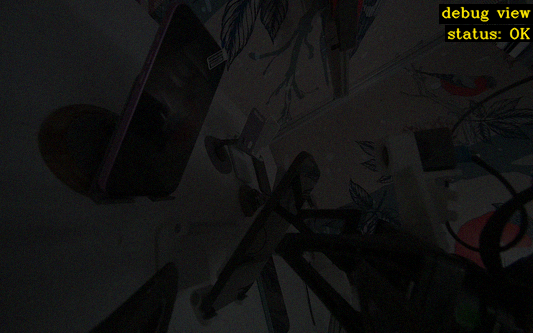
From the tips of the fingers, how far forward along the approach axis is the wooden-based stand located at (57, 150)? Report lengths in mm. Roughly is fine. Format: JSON {"answer_mm": 67}
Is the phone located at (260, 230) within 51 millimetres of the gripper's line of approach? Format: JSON {"answer": true}
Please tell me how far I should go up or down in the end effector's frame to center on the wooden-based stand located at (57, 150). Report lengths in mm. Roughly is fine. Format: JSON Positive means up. {"up_mm": 33}
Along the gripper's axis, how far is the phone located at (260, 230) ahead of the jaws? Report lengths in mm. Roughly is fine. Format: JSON {"answer_mm": 47}
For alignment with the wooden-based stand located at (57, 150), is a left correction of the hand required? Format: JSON {"answer": true}
